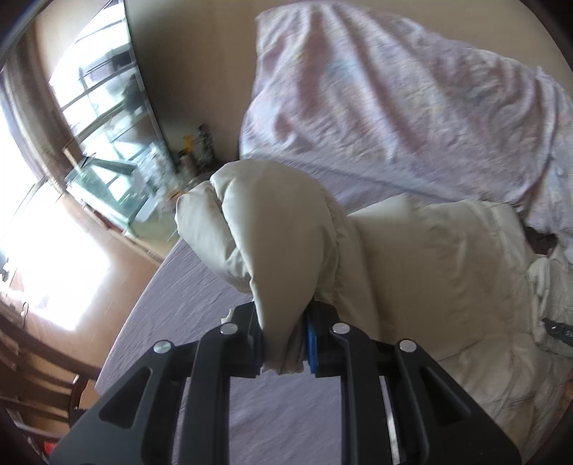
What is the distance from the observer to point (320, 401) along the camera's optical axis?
15.7 centimetres

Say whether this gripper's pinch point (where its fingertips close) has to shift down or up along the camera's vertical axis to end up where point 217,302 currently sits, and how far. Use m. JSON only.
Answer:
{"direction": "down", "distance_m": 0.040}

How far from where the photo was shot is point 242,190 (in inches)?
4.03

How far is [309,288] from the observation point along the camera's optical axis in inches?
3.75

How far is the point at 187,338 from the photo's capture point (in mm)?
196

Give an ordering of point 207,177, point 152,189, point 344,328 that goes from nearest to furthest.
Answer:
point 344,328, point 152,189, point 207,177

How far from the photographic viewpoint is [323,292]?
0.113 metres

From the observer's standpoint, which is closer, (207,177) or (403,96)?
(403,96)

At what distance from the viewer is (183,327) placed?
20.4 centimetres

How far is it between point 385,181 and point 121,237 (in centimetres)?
145.2

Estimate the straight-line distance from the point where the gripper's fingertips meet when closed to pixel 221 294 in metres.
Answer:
0.123

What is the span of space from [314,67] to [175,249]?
13.31 inches

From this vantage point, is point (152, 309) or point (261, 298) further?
point (152, 309)

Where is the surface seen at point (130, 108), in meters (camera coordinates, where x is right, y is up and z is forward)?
(-0.521, 0.418, 0.508)

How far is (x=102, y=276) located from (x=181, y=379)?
1610 millimetres

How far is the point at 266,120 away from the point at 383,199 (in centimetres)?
24.3

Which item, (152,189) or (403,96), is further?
(152,189)

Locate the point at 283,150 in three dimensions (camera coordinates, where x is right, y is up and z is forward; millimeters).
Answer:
(-4, 139, 350)

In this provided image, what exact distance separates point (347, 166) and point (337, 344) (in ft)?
0.990

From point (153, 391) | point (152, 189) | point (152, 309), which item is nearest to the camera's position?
point (153, 391)

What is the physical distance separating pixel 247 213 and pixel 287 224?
18 millimetres

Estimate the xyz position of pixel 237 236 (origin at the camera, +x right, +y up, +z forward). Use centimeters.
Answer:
(-2.1, -0.2, 9.2)

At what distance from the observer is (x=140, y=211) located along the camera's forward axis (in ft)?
2.207

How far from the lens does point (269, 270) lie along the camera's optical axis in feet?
0.290

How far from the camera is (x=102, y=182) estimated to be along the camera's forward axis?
87.2cm

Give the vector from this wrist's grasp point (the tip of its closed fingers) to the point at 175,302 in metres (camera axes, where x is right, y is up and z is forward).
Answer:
(-0.127, -0.045, 0.090)

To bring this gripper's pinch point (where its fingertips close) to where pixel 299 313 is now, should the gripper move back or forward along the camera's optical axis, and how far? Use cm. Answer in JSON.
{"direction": "back", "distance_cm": 3.8}
